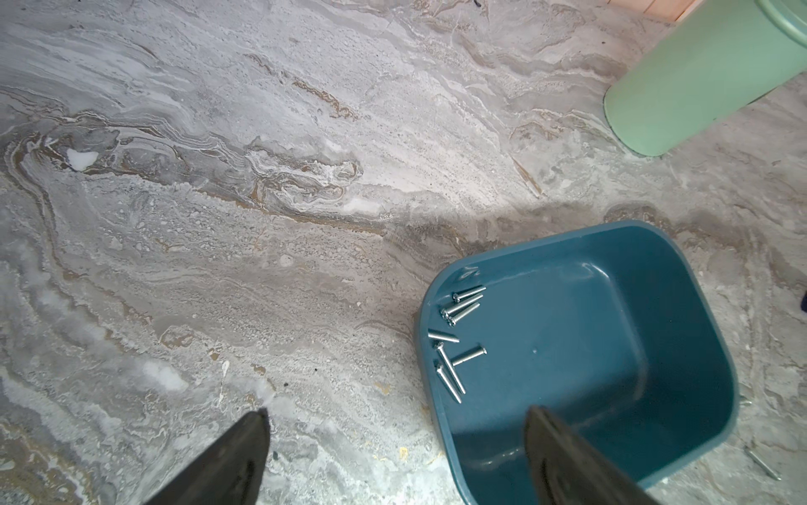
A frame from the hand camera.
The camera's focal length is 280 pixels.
Input: Give the along-axis distance from the fingertip plane to the screws at 470,356.
Output: About 11.9 cm
Input: Compute the lateral displacement of the screws at 470,356 from the center of the fingertips.
Output: Right by 6.3 cm
